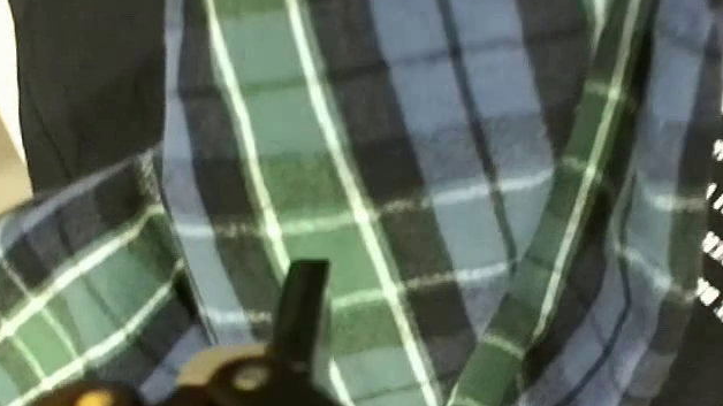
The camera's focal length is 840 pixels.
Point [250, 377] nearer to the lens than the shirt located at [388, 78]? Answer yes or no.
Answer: Yes
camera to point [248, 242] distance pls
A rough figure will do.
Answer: Point [248, 242] has a depth from the camera of 276 millimeters.
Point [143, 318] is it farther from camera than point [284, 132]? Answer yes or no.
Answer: Yes
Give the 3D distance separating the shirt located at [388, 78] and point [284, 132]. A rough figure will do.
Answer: The vector from the shirt located at [388, 78] to point [284, 132] has a length of 36 millimeters.
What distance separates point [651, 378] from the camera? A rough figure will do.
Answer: Judging by eye, point [651, 378] is 252 millimeters from the camera.
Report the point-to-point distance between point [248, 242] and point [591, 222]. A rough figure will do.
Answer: Taking depth into account, point [248, 242] and point [591, 222] are 109 millimeters apart.
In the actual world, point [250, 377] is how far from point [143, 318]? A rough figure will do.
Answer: The real-world distance between point [250, 377] and point [143, 318] is approximately 203 millimeters.
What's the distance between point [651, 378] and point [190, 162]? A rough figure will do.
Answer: As the crow flies, point [651, 378] to point [190, 162] is 158 millimeters.
